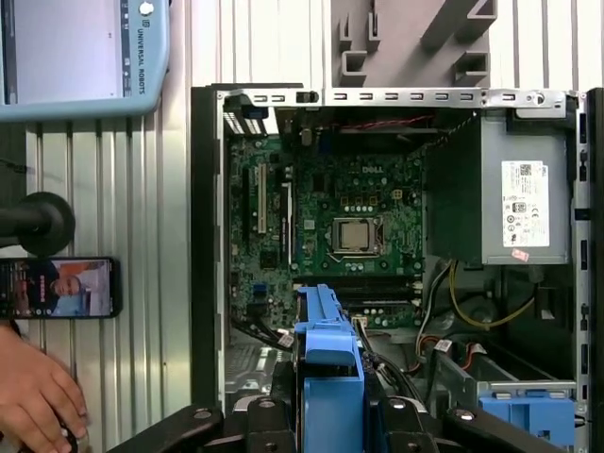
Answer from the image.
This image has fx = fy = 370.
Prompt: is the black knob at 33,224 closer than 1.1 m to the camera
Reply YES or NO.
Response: YES

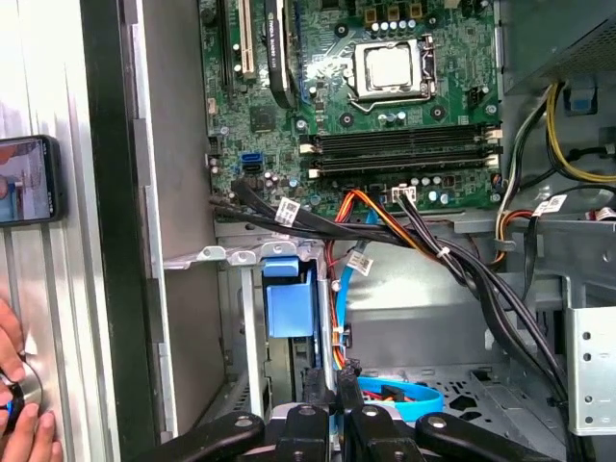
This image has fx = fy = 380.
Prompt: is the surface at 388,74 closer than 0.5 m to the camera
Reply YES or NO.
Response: YES

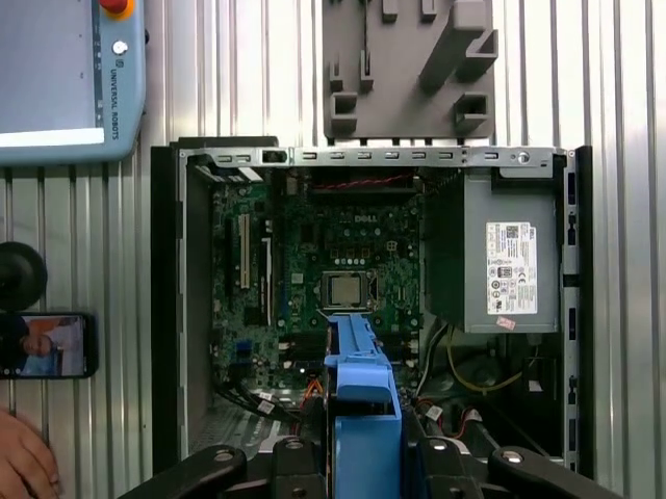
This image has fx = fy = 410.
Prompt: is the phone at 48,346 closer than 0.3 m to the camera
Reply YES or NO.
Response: NO

